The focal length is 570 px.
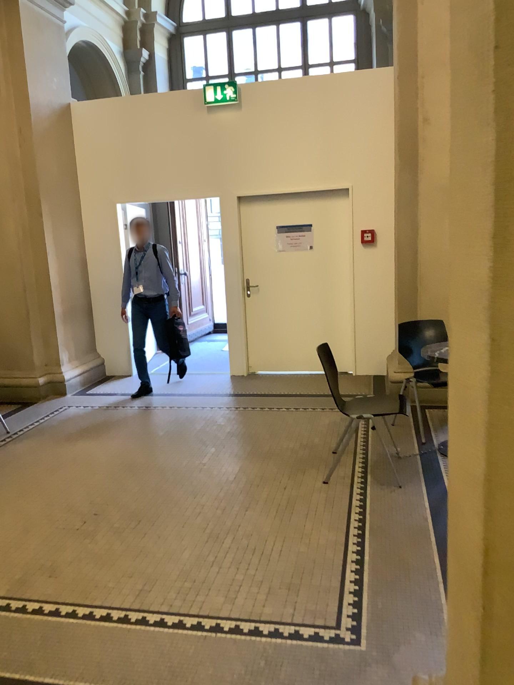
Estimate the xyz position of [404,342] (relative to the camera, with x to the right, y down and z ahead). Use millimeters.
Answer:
(1037, 53, 3992)

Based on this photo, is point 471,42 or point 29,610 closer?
point 471,42

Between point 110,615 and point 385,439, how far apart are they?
2128 mm

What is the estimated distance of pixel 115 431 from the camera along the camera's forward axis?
468cm

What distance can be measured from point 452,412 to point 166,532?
2233mm

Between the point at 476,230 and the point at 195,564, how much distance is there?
2281mm

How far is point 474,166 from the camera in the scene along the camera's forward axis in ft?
3.27

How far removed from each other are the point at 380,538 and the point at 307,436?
1.55 metres

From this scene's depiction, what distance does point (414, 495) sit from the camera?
3.31m

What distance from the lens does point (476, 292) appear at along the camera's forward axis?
98 centimetres

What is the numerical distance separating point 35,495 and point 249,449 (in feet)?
4.83

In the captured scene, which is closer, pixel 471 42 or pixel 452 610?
pixel 471 42

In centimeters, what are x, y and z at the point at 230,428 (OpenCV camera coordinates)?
(-21, 76, 466)

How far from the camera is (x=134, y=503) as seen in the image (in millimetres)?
3416

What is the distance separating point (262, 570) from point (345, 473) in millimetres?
1146

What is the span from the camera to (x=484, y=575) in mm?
1012

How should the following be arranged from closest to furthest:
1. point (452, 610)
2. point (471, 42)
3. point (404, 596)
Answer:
1. point (471, 42)
2. point (452, 610)
3. point (404, 596)

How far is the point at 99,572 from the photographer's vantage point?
2.71 meters

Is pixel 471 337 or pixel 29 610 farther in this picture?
pixel 29 610

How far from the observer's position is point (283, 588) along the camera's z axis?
98.8 inches

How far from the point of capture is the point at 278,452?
4094 millimetres

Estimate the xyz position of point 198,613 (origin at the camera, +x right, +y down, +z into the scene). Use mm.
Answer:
(-240, 1154, 2371)

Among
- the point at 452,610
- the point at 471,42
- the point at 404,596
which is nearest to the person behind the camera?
the point at 471,42
